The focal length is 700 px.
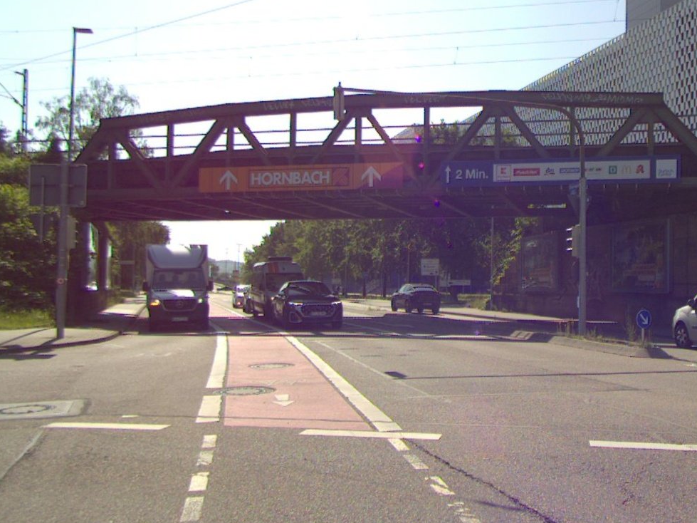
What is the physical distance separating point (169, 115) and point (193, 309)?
10342 mm

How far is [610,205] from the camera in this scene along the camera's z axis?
29.4m

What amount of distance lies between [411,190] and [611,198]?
899cm

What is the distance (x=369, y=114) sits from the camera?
28847mm

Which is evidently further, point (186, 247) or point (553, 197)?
point (553, 197)

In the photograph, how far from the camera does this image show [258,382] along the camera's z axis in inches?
435

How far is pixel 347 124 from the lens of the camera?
29.2 m

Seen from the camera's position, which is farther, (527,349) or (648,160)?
(648,160)

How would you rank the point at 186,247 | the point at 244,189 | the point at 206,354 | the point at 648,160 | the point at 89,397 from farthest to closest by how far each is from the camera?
the point at 244,189 → the point at 186,247 → the point at 648,160 → the point at 206,354 → the point at 89,397

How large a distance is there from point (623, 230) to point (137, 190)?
834 inches

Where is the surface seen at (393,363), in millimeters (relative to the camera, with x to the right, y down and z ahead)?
(857, 1807, 13018)

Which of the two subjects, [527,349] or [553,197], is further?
[553,197]

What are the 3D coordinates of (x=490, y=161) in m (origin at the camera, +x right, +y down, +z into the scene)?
(5.46, -3.69, 26.50)

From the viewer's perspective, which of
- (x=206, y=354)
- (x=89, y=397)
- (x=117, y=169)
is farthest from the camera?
(x=117, y=169)

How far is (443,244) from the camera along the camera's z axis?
64.4 m

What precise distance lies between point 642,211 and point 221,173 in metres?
18.1

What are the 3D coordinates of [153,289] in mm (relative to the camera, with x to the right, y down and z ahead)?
(-6522, 932, 25317)

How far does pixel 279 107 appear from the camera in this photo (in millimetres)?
30553

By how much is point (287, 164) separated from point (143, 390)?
1977 centimetres

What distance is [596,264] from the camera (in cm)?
3078

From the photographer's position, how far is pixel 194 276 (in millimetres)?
27602

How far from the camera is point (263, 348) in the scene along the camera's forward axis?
16.2 metres

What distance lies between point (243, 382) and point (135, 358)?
4.42m
